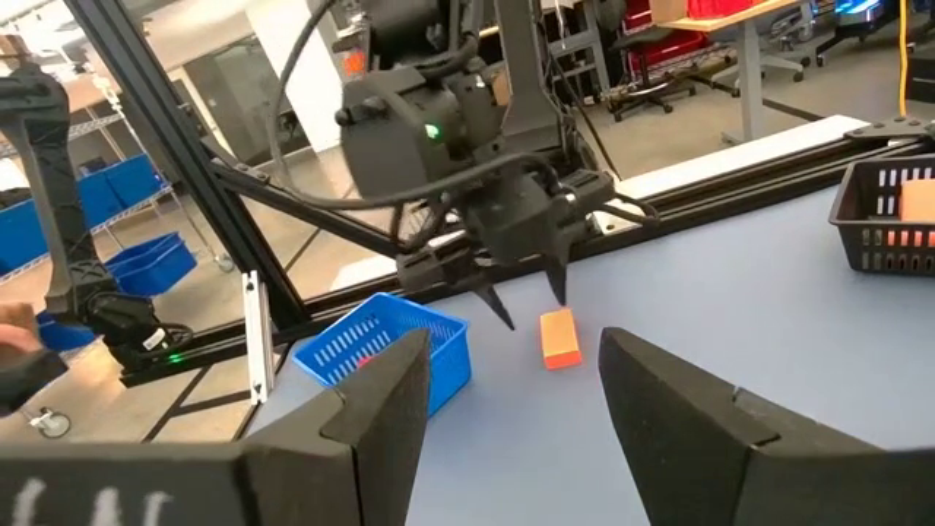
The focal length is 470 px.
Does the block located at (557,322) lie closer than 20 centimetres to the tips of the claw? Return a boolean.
False

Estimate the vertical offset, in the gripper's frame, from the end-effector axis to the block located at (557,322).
Down 14.0 centimetres

